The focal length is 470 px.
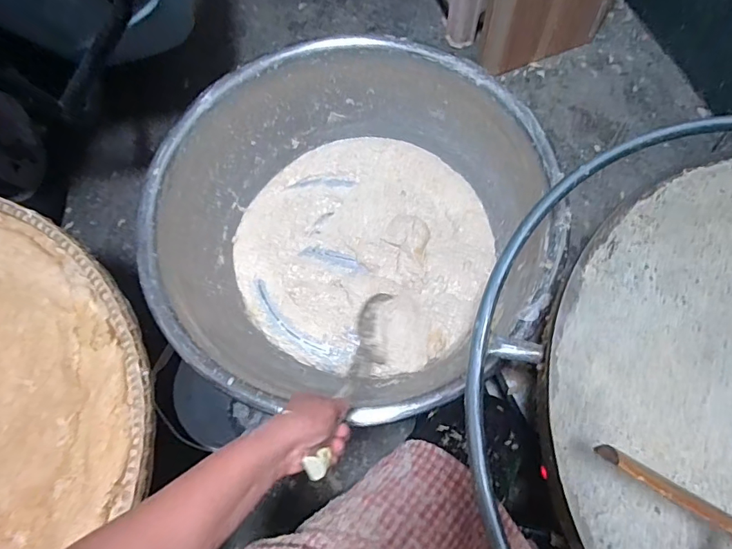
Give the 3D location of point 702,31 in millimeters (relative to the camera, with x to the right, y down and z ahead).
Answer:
(817, -591, 1108)

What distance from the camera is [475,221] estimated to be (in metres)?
0.833

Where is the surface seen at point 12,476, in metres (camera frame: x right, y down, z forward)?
(-0.433, 0.248, 0.609)

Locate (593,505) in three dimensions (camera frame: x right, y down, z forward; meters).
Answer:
(0.193, 0.195, 0.391)

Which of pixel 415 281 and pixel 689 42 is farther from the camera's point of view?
pixel 689 42

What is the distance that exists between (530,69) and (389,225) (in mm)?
730

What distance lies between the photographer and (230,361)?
2.108ft

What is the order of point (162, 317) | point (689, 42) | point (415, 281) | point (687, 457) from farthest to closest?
point (689, 42)
point (415, 281)
point (162, 317)
point (687, 457)

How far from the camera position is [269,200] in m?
0.885

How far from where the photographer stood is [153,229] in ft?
2.307

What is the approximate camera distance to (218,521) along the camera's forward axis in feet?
1.284

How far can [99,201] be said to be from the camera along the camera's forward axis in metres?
1.177

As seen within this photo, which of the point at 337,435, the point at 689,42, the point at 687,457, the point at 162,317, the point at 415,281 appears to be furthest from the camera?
the point at 689,42

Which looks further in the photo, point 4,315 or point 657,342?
point 4,315

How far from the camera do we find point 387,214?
0.846 meters

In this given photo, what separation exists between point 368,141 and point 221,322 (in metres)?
0.435

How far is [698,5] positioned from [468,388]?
3.934 ft

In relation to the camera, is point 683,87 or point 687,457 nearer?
point 687,457

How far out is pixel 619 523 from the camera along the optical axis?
0.384 metres

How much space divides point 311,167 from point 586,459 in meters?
0.685

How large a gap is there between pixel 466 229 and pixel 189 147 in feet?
1.557

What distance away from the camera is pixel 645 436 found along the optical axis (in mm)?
405

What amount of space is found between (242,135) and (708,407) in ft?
2.491
